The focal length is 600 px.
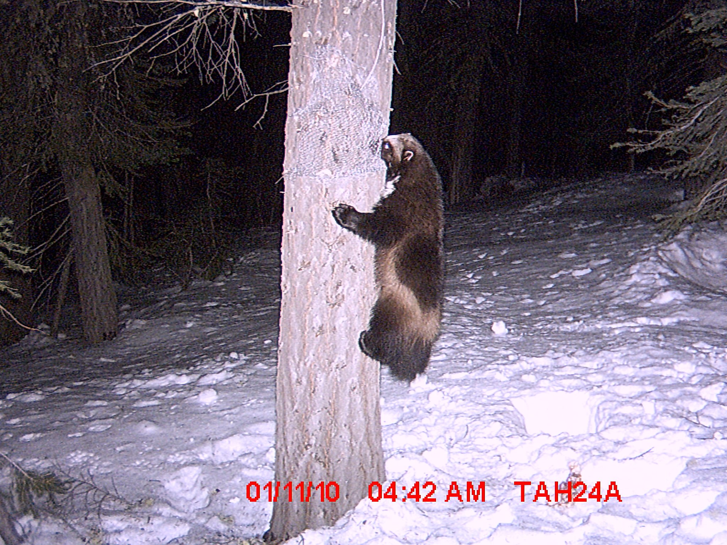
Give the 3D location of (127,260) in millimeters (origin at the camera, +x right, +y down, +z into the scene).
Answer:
(-4162, -203, 10633)

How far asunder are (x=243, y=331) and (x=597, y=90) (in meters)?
20.1

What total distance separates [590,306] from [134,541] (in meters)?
5.30

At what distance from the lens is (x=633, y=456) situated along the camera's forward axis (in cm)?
395

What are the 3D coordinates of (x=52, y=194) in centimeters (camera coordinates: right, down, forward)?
(-529, -132, 1027)

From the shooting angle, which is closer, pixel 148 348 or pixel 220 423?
pixel 220 423

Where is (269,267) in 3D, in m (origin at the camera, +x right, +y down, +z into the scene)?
(-2.05, -0.12, 13.10)

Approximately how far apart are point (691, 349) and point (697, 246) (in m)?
3.64

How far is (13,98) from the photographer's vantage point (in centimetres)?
826

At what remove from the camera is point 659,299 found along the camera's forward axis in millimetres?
6566

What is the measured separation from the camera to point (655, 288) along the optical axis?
22.5 feet

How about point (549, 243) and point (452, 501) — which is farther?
point (549, 243)

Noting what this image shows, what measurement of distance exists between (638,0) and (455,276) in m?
7.18

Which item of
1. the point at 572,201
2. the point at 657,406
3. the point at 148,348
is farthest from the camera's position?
the point at 572,201

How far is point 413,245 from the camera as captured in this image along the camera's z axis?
4660 millimetres

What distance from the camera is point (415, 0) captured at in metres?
18.1

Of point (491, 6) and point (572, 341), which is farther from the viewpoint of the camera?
point (491, 6)

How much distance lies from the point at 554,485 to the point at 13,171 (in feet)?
28.1

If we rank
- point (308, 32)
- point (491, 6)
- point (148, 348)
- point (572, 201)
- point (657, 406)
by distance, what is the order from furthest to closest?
point (491, 6) → point (572, 201) → point (148, 348) → point (657, 406) → point (308, 32)

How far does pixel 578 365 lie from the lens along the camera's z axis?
5344 millimetres

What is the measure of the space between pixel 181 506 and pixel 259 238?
41.7 ft

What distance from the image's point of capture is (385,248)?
4.50 meters

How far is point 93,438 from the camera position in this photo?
16.4 feet
